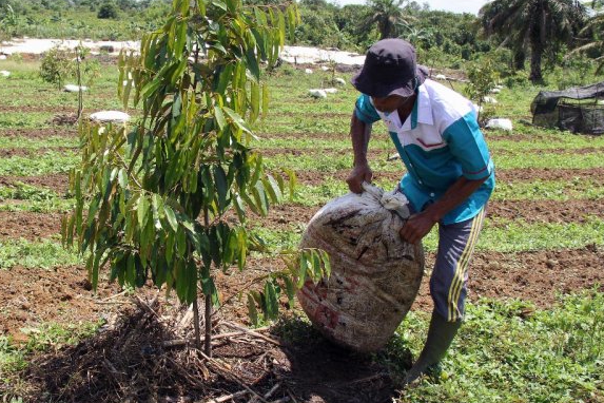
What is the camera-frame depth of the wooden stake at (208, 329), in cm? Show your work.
Opposite edges: (207, 295), (207, 355)
Real span parallel to the image plane ≈ 33.0 cm
Apparent span = 355 − 295 = 60 px
Focal length ≈ 660 px
Depth = focal length × real span ÷ apparent span = 660 × 33.0 ÷ 60 = 363.0 cm
